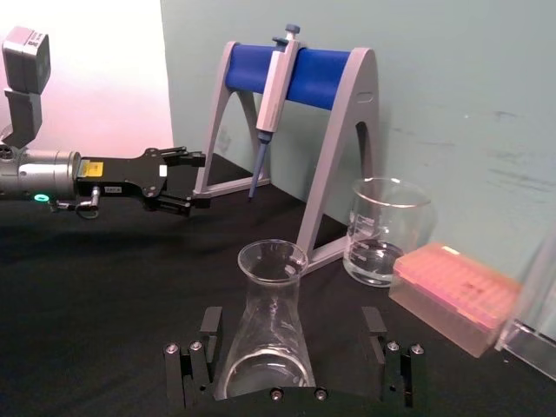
what is distance of the flask at pixel (265, 287) to the camera
Tell me briefly.
Answer:
Close to 205 mm.
How far back from the lens is the point at (308, 155)? Tell me briefly.
Answer:
Looks like 623 mm.
Where along the depth axis is the point at (281, 132), counting from the camera? Answer in a sentence.
Answer:
It's 671 mm away.
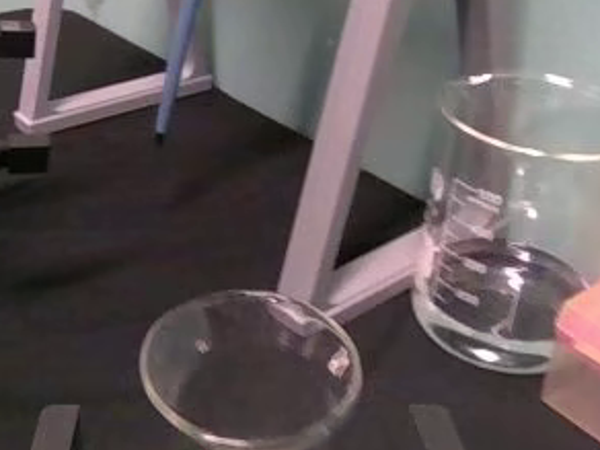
what is distance of the point at (40, 118) to the camera
Tell me briefly.
Answer:
Close to 563 mm.
How far back from the lens is the point at (311, 60)? Tell me briefly.
Answer:
Looks like 572 mm.
Where along the depth axis is the point at (510, 13), counting from the camera? Answer in a sentence.
Answer:
It's 404 mm away.
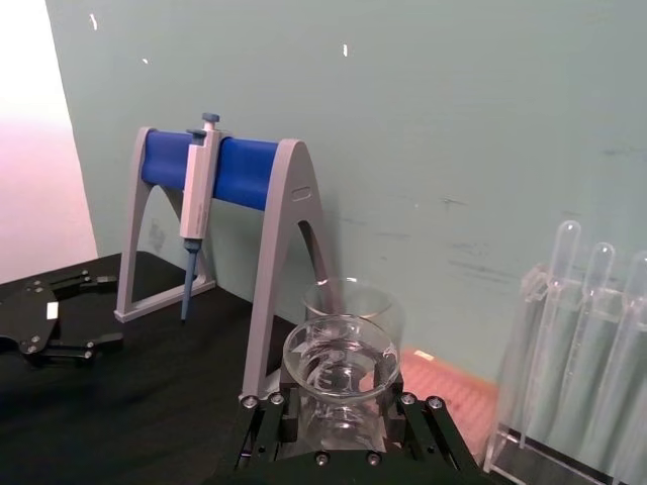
what is distance of the point at (486, 213) to the camera
Tell me briefly.
Answer:
Close to 361 mm.
How far back from the lens is the flask at pixel (341, 365)? Tell me briefly.
Answer:
Looks like 167 mm.
Where along the depth axis is the point at (481, 24), counting from the camera? Answer in a sentence.
Answer:
It's 323 mm away.
